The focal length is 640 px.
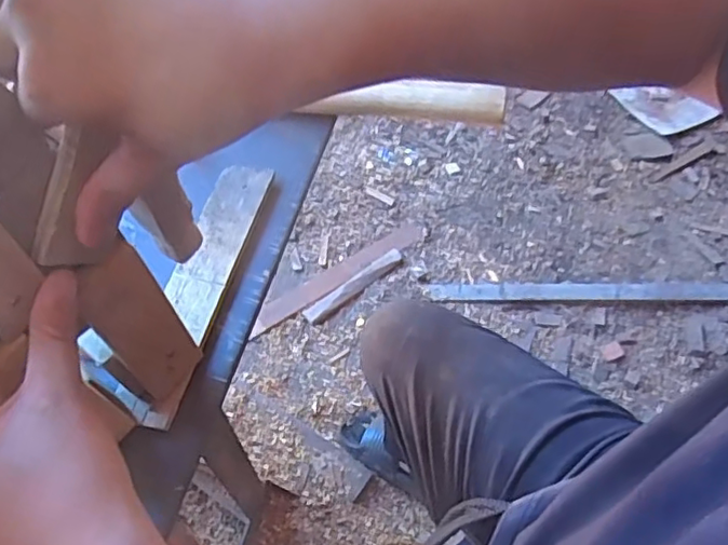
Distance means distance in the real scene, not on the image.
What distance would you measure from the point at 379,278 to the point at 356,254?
84 millimetres

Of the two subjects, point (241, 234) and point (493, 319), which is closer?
point (241, 234)

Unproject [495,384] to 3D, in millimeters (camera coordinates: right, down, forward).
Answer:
(126, 110, 611)

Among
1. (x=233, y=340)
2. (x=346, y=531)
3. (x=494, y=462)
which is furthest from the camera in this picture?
(x=346, y=531)

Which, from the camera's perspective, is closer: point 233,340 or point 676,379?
point 233,340

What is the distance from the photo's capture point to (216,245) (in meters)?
0.47

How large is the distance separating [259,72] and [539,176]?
1.40 m

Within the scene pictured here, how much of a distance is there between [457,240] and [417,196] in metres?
0.15

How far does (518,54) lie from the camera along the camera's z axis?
0.991 feet

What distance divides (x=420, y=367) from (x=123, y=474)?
0.41 metres

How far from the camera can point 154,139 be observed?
0.25 meters

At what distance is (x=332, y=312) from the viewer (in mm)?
1311

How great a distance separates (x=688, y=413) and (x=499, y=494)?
0.853ft

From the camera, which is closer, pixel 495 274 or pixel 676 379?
pixel 676 379

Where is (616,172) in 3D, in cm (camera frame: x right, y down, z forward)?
(60.4, -23.4, 157.7)

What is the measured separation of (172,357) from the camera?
389 millimetres

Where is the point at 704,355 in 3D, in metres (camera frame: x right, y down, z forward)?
(0.674, 0.169, 1.271)

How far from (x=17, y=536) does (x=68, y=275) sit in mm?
116

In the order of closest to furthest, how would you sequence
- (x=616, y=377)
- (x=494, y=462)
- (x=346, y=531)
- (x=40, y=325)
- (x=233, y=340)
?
(x=40, y=325) < (x=233, y=340) < (x=494, y=462) < (x=346, y=531) < (x=616, y=377)

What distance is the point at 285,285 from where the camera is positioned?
1.34 meters

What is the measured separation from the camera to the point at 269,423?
44.38 inches

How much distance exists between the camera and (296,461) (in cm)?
108.9

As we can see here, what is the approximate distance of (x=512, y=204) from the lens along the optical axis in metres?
1.51
